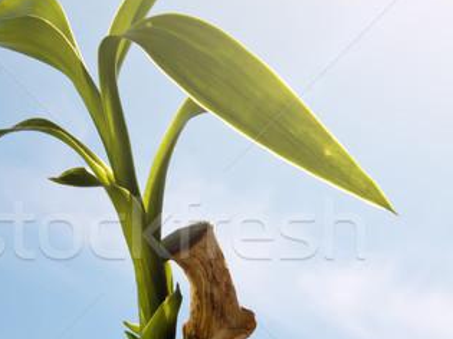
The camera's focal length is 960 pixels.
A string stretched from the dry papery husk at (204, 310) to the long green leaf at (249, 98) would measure 5 centimetres.
